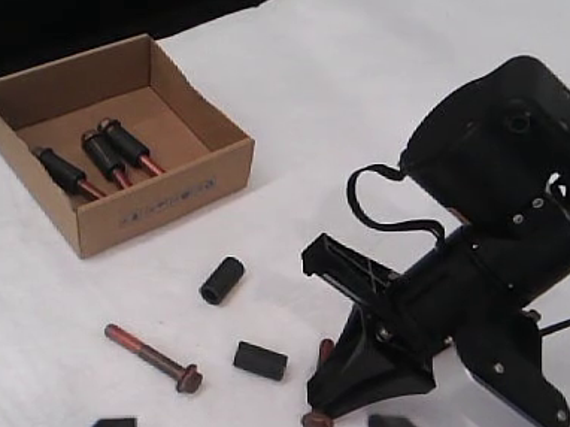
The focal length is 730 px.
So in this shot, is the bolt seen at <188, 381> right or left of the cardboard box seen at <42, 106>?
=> Right
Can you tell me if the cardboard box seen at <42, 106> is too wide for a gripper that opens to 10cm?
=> Yes
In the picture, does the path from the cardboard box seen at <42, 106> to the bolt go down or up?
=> Down
